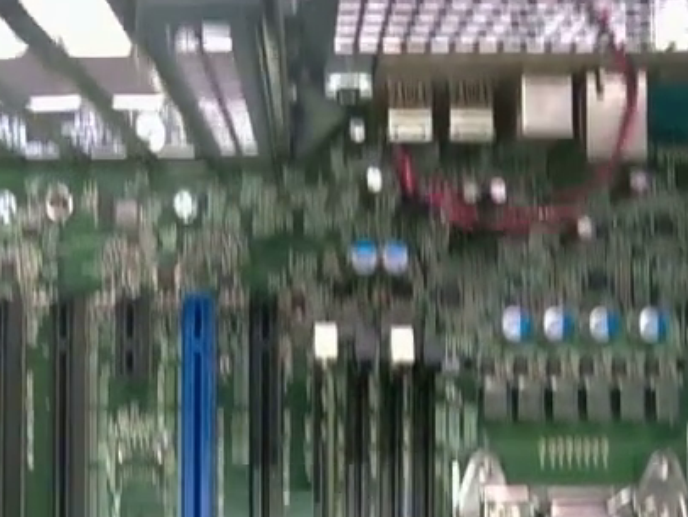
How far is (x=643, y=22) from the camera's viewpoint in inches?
6.71

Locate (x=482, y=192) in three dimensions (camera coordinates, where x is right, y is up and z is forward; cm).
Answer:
(4.2, 2.0, 21.3)

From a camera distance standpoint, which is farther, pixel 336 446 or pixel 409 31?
pixel 336 446

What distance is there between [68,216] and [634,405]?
0.611ft

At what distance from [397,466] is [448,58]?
0.394 feet

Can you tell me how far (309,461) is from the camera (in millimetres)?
205

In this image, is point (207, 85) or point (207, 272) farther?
point (207, 272)

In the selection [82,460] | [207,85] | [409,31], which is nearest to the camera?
[207,85]

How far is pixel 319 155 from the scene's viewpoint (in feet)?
0.708

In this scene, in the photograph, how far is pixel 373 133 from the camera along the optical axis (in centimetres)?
21.5

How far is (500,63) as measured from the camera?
0.188 metres

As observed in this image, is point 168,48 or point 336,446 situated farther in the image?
point 336,446

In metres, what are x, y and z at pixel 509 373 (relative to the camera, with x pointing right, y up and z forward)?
(0.051, -0.036, 0.212)

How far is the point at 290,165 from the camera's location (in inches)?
8.46

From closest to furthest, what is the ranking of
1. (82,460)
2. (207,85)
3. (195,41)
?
(195,41) → (207,85) → (82,460)

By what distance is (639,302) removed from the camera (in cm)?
21.7

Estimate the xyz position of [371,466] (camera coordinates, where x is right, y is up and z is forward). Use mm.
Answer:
(9, -65, 205)

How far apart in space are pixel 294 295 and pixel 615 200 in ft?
0.347

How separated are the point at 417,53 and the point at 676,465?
0.487 feet

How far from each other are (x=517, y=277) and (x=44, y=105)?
0.477ft

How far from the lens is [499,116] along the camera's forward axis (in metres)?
0.208

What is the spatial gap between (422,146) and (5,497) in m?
0.171

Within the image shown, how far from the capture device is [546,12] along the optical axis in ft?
0.535
